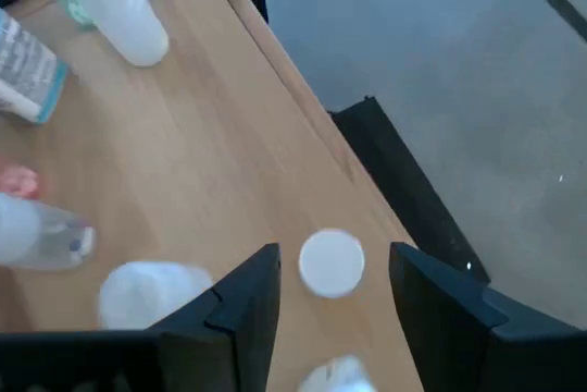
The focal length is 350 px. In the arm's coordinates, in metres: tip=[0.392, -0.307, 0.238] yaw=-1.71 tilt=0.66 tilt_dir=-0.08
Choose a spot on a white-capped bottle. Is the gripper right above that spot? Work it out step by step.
White-capped bottle: at (332, 262)
Where the gripper would land: (334, 279)
Offset right in the picture ~ -0.001 m
Offset up in the picture ~ 0.009 m
Picture right, in the arm's axes = (cos(yaw), sin(yaw)) = (cos(-1.71), sin(-1.71)) = (-0.139, -0.990)
Picture up, in the arm's axes = (-sin(yaw), cos(yaw)) = (0.990, -0.139)
Move = offset right * picture right + offset up * picture up = -0.001 * (-0.139, -0.990) + 0.009 * (0.990, -0.139) = (0.009, 0.000) m
Goal = tip + move = (0.392, -0.307) + (0.009, 0.000) = (0.401, -0.307) m
Distance to move = sqrt(0.009**2 + 0.000**2) = 0.009 m
Lined up (within 0.02 m)? 0.009 < 0.02, so yes
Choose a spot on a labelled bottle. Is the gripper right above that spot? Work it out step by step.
Labelled bottle: at (7, 59)
Where the gripper would land: (334, 279)
Offset right in the picture ~ -0.180 m
Offset up in the picture ~ 0.114 m
Picture right, in the arm's axes = (cos(yaw), sin(yaw)) = (cos(-1.71), sin(-1.71)) = (-0.139, -0.990)
Picture up, in the arm's axes = (-sin(yaw), cos(yaw)) = (0.990, -0.139)
Move = offset right * picture right + offset up * picture up = -0.180 * (-0.139, -0.990) + 0.114 * (0.990, -0.139) = (0.138, 0.162) m
Goal = tip + move = (0.392, -0.307) + (0.138, 0.162) = (0.530, -0.145) m
Distance to move = sqrt(0.138**2 + 0.162**2) = 0.213 m
Lined up (within 0.02 m)? 0.213 >= 0.02, so no
